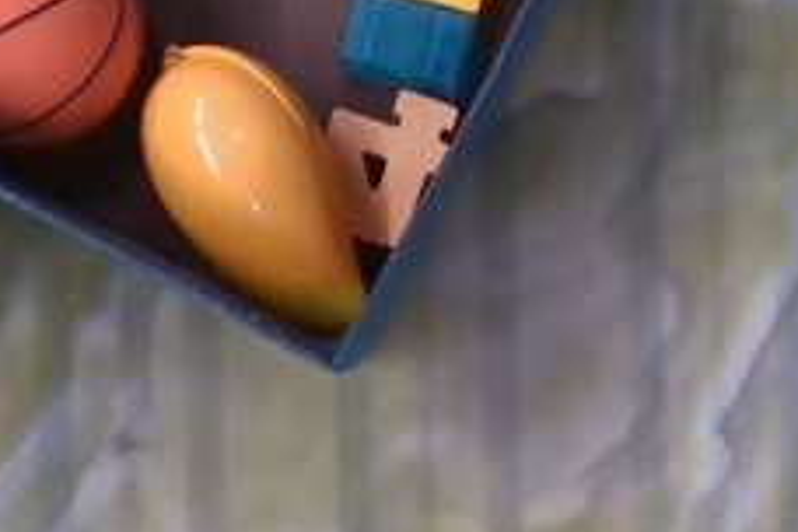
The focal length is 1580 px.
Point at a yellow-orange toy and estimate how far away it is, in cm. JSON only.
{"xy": [239, 162], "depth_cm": 38.9}
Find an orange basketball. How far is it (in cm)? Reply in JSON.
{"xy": [15, 8], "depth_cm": 36.6}
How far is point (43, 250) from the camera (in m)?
0.42
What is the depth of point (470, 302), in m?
0.43
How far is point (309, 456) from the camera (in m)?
0.43
